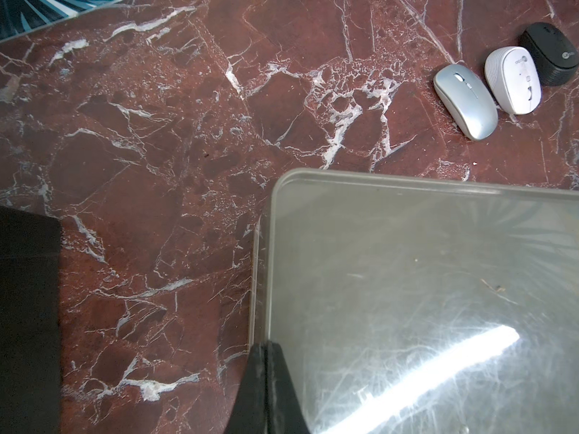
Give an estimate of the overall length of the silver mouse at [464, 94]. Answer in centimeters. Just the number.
11.0
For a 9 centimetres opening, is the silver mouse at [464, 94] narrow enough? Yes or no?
yes
